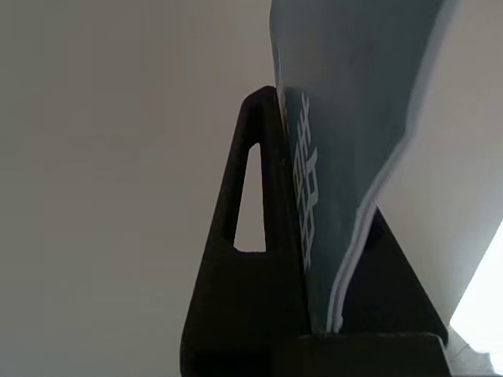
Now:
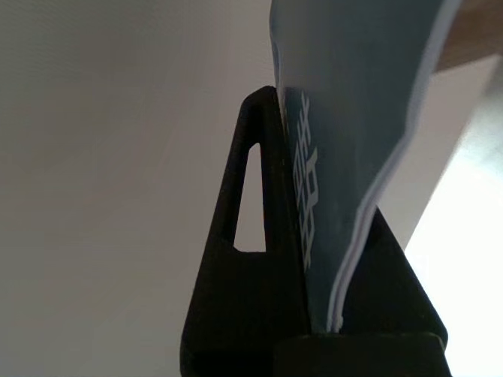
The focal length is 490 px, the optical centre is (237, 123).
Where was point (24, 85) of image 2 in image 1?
out of view
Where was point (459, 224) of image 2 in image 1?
out of view
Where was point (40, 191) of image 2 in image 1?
[252, 71]
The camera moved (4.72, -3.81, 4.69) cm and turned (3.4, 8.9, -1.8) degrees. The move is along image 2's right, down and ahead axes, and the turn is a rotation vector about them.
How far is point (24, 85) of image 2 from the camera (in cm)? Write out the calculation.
Match in image 1: out of view, so can't triangulate
Depth by eye ≈ 15.2 cm
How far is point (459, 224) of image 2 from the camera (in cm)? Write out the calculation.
Match in image 1: out of view, so can't triangulate
Depth by eye ≈ 110.0 cm
